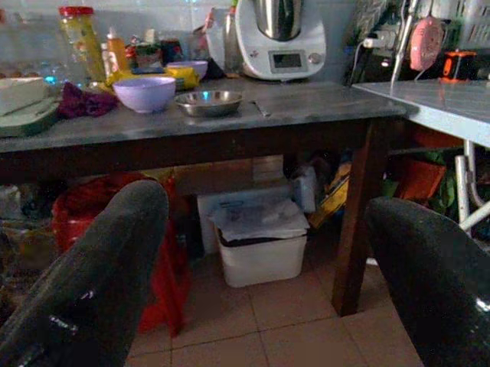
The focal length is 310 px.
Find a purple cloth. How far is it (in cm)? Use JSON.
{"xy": [79, 103], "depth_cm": 68.8}
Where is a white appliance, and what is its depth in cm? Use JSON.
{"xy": [271, 59], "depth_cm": 95.1}
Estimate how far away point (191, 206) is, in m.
1.20
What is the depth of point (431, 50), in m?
0.91
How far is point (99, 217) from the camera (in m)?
0.08
